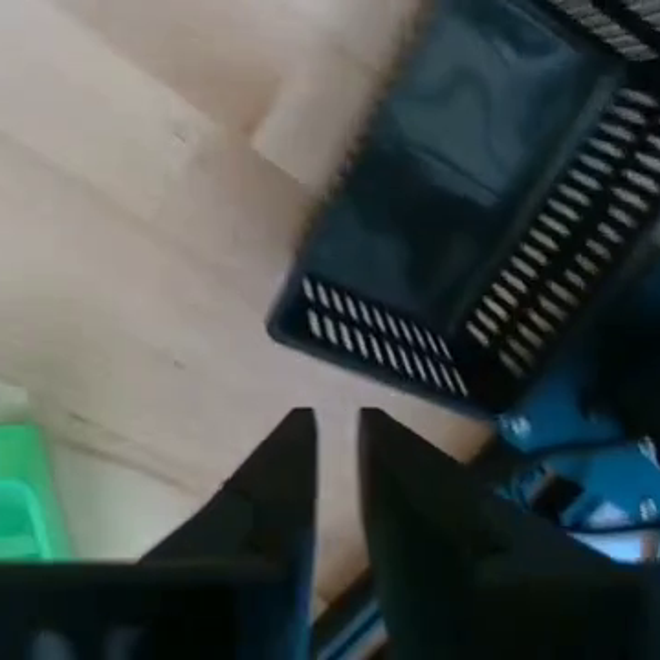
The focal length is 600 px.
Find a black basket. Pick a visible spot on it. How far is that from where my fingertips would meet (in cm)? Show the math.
Where the fingertips would meet: at (342, 431), depth ≈ 10.9 cm
Black basket: at (554, 112), depth ≈ 23.3 cm
Ahead = object depth - fingertip depth = 23.3 - 10.9 = 12.4 cm
Right of the fingertips ≈ 9.6 cm
Down from the fingertips ≈ -10.4 cm
Distance = √(ahead² + right² + down²) = √(12.4² + 9.6² + (-10.4)²) = 18.8 cm
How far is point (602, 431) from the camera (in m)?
0.277
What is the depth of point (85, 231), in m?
0.226
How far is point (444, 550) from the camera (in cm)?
6.9
